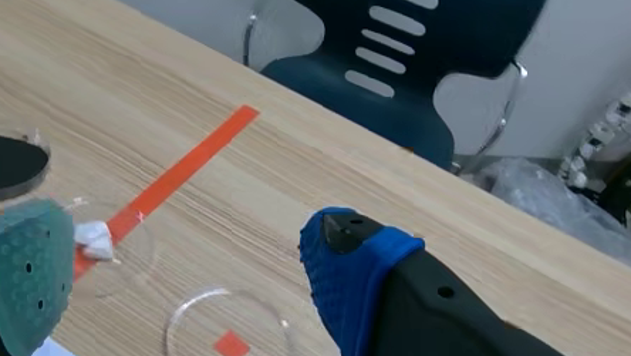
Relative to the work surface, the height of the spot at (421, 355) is 27.7 centimetres.
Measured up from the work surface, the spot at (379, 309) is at 26.9 centimetres.
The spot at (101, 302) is 0.0 centimetres above the work surface.
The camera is 35.6 centimetres above the work surface.
